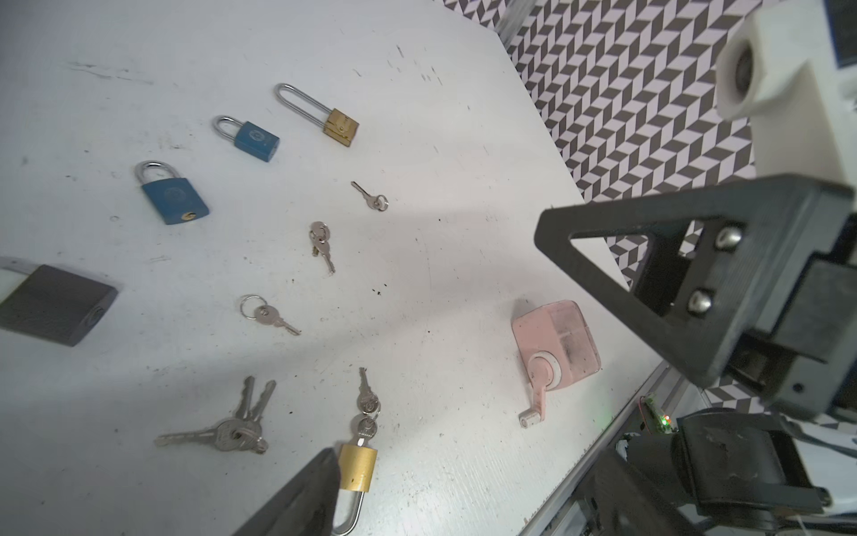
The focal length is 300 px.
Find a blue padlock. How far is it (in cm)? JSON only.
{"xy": [180, 205], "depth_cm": 19.4}
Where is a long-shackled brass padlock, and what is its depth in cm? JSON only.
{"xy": [340, 127], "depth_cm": 29.1}
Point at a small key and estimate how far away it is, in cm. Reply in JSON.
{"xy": [376, 202], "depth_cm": 29.4}
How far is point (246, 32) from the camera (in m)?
0.28
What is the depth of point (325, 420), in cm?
20.3
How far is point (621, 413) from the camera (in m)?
0.39
